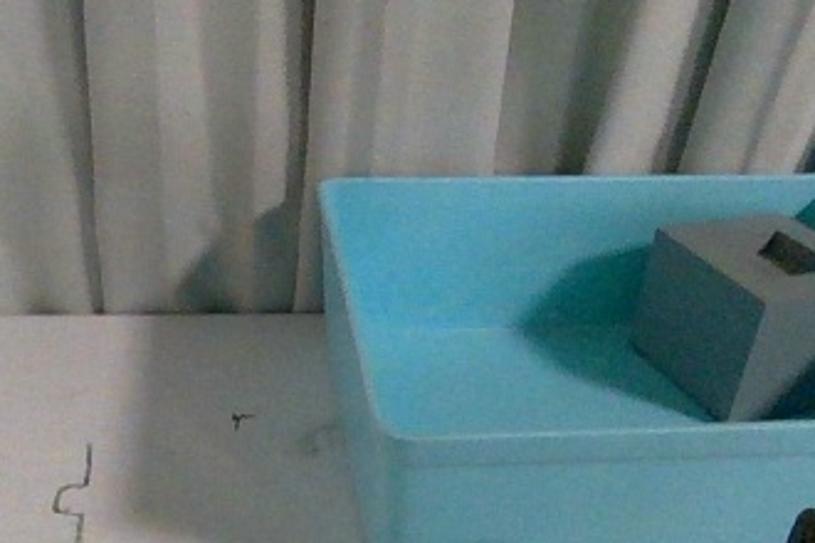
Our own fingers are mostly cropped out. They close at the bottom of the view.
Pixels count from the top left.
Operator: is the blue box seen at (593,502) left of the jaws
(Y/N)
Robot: N
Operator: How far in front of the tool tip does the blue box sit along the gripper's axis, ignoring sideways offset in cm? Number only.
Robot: 22.1
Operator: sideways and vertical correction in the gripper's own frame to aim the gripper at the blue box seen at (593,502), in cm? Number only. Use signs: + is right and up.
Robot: [11.9, -18.9]
